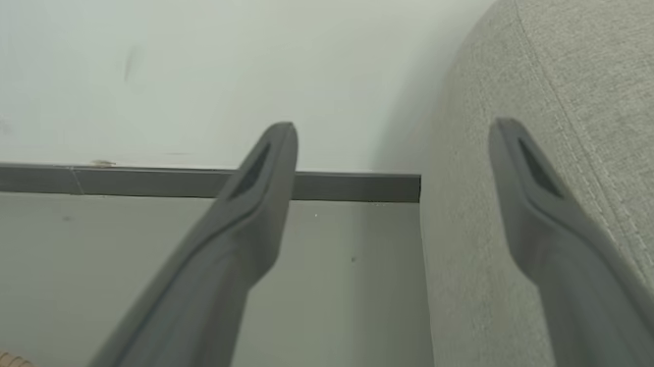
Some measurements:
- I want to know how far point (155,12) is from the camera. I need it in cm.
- 40.9 centimetres
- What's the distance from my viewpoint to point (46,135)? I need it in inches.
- 21.2 inches
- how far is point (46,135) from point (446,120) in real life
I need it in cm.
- 43.7 centimetres
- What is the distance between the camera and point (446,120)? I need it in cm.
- 33.1 centimetres
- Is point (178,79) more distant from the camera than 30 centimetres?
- yes
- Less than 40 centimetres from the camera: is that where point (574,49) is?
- yes
